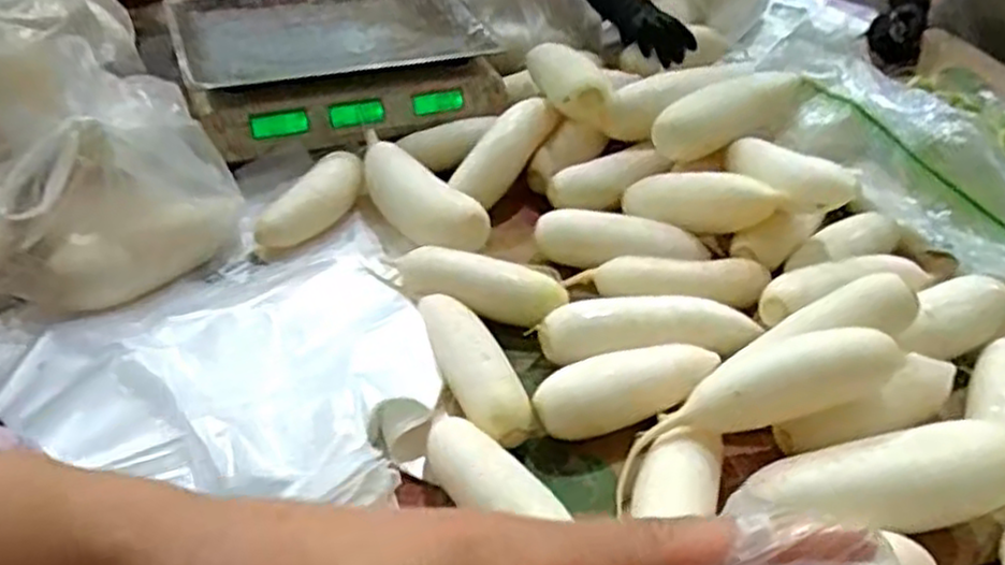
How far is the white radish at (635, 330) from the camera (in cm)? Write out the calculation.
Edge pixels: (538, 340), (761, 327)
Physical span ≈ 18.3 cm
Span in pixels = √((761 - 538)² + (340 - 327)²) = 223 px
Focal length ≈ 800 px
Distance from the camera = focal length · physical span / span in pixels = 800 · 18.3 / 223 = 65.7 cm
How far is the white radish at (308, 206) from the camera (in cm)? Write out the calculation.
Edge pixels: (260, 247), (360, 158)
Physical span ≈ 13.0 cm
Span in pixels = √((360 - 260)² + (247 - 158)²) = 134 px
Distance from the camera = focal length · physical span / span in pixels = 800 · 13.0 / 134 = 77.6 cm
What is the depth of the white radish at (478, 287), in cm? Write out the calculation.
Edge pixels: (388, 261), (562, 304)
Physical span ≈ 15.7 cm
Span in pixels = √((562 - 388)² + (304 - 261)²) = 179 px
Distance from the camera = focal length · physical span / span in pixels = 800 · 15.7 / 179 = 70.2 cm
